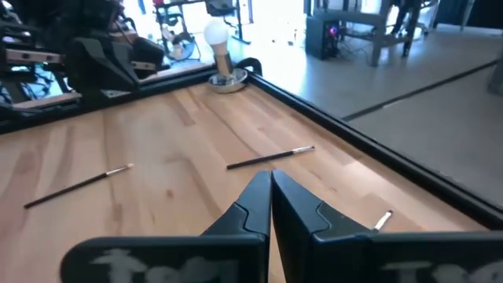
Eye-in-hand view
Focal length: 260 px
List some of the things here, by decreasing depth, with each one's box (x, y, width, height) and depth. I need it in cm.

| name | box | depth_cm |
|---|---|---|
| black computer tower | [305, 16, 35, 44] | 320.5 |
| light bulb lamp | [204, 20, 44, 74] | 61.9 |

